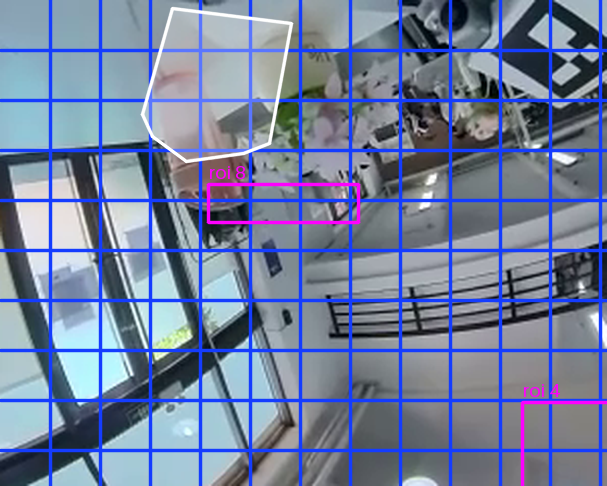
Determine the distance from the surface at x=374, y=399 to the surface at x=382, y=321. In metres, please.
1.4

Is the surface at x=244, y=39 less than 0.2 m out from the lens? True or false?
False

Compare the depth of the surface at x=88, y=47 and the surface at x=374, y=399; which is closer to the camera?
surface at x=88, y=47

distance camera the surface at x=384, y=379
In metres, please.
5.0

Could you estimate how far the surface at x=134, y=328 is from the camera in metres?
2.6

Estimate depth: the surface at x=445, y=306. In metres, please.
4.2

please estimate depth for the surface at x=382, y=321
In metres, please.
4.7

